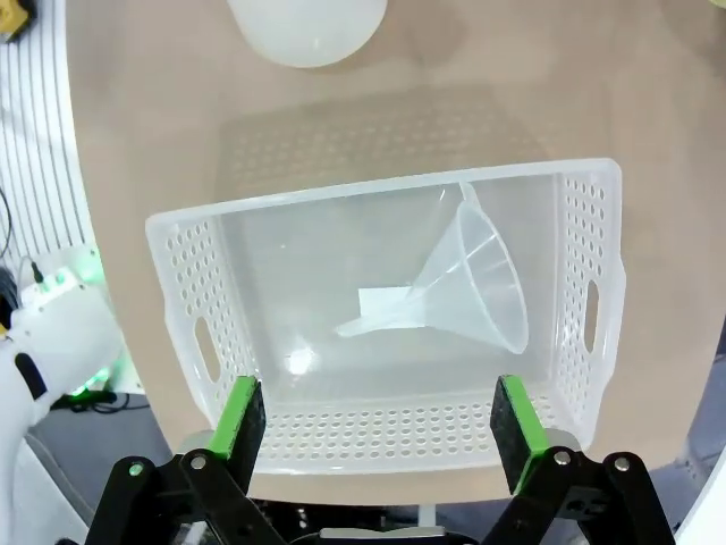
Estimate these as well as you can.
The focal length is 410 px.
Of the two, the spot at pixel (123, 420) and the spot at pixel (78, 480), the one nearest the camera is the spot at pixel (123, 420).
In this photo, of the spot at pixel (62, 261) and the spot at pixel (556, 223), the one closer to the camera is the spot at pixel (556, 223).
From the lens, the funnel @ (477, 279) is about 11.8 inches away.
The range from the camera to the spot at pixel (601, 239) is 8.6 inches.
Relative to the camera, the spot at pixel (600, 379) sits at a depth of 9.4 inches.
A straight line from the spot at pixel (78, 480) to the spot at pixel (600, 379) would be 111.0 inches long.
